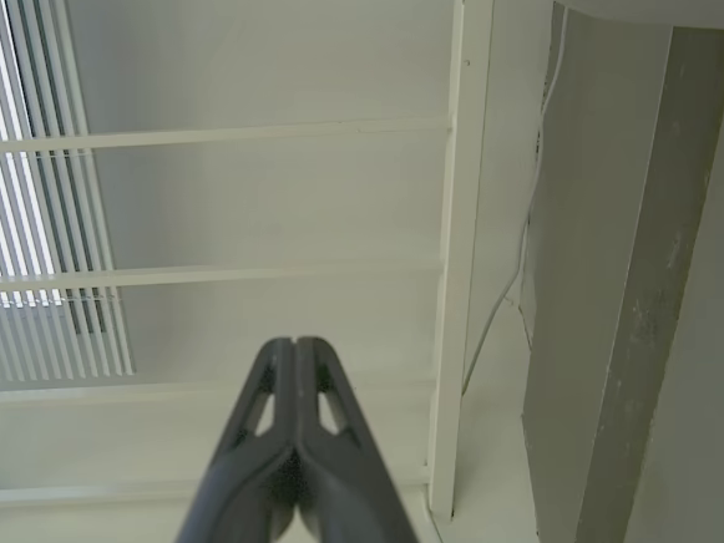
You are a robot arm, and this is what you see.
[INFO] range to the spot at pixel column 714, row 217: 73 cm
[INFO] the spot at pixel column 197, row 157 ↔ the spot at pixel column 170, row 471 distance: 55 cm
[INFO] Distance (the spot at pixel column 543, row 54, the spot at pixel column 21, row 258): 88 cm
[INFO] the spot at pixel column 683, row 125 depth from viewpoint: 70 cm
